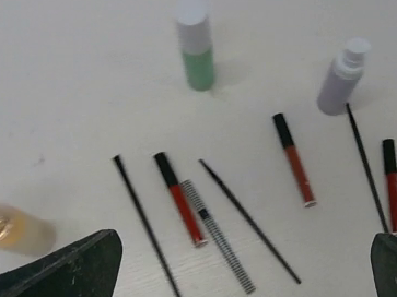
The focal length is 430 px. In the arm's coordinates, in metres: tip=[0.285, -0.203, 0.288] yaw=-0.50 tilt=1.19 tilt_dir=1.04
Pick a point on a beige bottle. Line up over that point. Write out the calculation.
Beige bottle: pixel (1, 227)
Spot straight below the gripper: (233, 296)
Offset right in the picture ≈ -0.180 m
Offset up in the picture ≈ 0.042 m
Picture right, in the arm's axes = (cos(yaw), sin(yaw)) = (cos(-0.50), sin(-0.50)) = (0.878, -0.479)
Picture up, in the arm's axes = (-sin(yaw), cos(yaw)) = (0.479, 0.878)
Move = offset right · picture right + offset up · picture up = -0.180 · (0.878, -0.479) + 0.042 · (0.479, 0.878) = (-0.138, 0.123) m
Goal = tip + move = (0.285, -0.203) + (-0.138, 0.123) = (0.147, -0.080) m
Length of the move = √((-0.138)² + 0.123²) = 0.185 m
Lined up already (within 0.02 m)? 0.185 ≥ 0.02, so no
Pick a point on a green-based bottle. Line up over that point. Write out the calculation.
Green-based bottle: pixel (198, 48)
Spot straight below the gripper: (233, 296)
Offset right in the picture ≈ -0.040 m
Offset up in the picture ≈ 0.216 m
Picture right, in the arm's axes = (cos(yaw), sin(yaw)) = (cos(-0.50), sin(-0.50)) = (0.878, -0.479)
Picture up, in the arm's axes = (-sin(yaw), cos(yaw)) = (0.479, 0.878)
Move = offset right · picture right + offset up · picture up = -0.040 · (0.878, -0.479) + 0.216 · (0.479, 0.878) = (0.068, 0.209) m
Goal = tip + move = (0.285, -0.203) + (0.068, 0.209) = (0.353, 0.006) m
Length of the move = √(0.068² + 0.209²) = 0.220 m
Lined up already (within 0.02 m)? 0.220 ≥ 0.02, so no
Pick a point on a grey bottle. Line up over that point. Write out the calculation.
Grey bottle: pixel (340, 77)
Spot straight below the gripper: (233, 296)
Offset right in the picture ≈ 0.094 m
Offset up in the picture ≈ 0.196 m
Picture right, in the arm's axes = (cos(yaw), sin(yaw)) = (cos(-0.50), sin(-0.50)) = (0.878, -0.479)
Picture up, in the arm's axes = (-sin(yaw), cos(yaw)) = (0.479, 0.878)
Move = offset right · picture right + offset up · picture up = 0.094 · (0.878, -0.479) + 0.196 · (0.479, 0.878) = (0.176, 0.127) m
Goal = tip + move = (0.285, -0.203) + (0.176, 0.127) = (0.461, -0.076) m
Length of the move = √(0.176² + 0.127²) = 0.217 m
Lined up already (within 0.02 m)? 0.217 ≥ 0.02, so no
